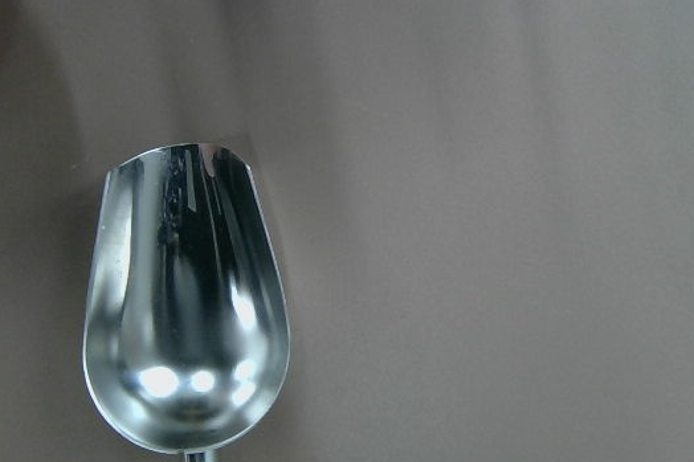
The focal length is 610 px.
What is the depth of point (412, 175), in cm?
32.7
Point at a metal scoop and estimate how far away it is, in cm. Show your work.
Pixel: (184, 295)
Edge pixels: (84, 332), (289, 332)
Apparent span = 289 - 84 = 205 px
Actual span ≈ 9.6 cm
Distance = focal length × actual span / apparent span = 610 × 9.6 / 205 = 28.6 cm
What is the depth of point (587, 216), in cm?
33.4
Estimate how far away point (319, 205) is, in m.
0.326
